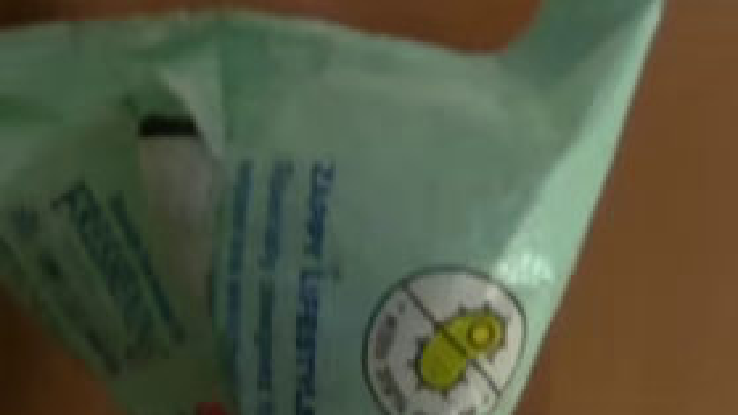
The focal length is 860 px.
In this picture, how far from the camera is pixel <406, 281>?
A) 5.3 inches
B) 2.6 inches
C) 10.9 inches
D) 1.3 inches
B
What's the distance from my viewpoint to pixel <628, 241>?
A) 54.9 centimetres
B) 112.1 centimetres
A
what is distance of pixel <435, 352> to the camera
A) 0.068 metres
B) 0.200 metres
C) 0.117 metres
A
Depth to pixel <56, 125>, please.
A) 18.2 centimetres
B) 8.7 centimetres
B
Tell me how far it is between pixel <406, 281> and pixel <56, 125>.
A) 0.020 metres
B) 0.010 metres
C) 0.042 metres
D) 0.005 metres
C
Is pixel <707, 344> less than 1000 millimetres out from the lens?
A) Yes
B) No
A
